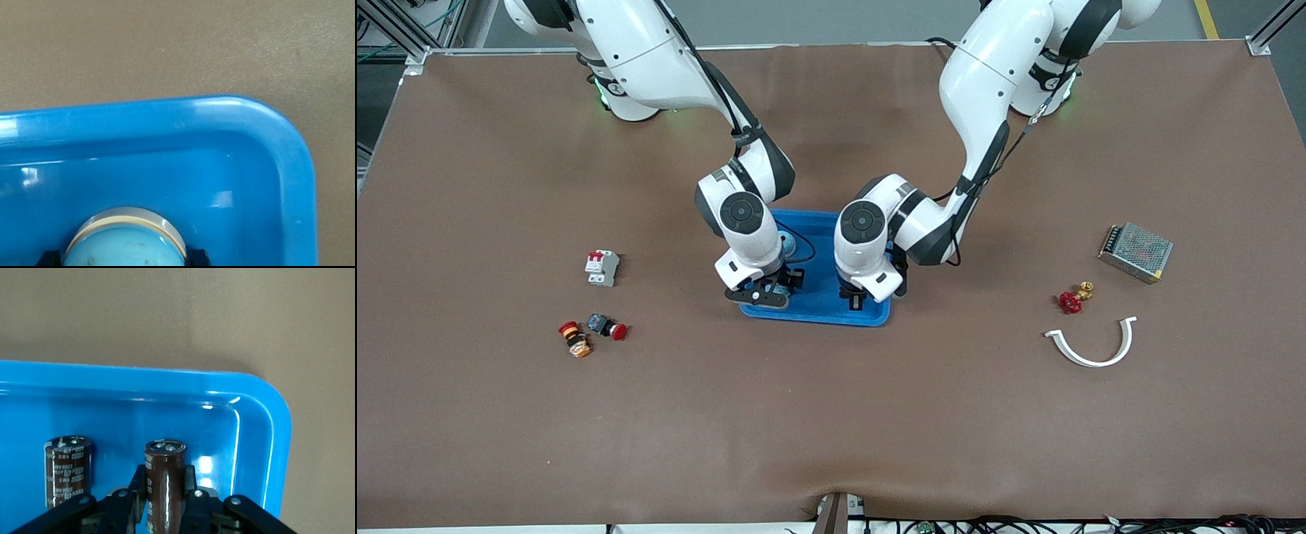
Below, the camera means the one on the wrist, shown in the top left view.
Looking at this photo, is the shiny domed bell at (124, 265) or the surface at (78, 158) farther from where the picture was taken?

the surface at (78, 158)

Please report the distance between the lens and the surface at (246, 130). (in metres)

0.130 metres

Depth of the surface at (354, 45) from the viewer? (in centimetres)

16.3 centimetres

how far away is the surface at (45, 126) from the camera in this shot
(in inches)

4.7 inches

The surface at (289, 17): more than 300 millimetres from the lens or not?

no

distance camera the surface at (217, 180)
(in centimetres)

15.8 centimetres

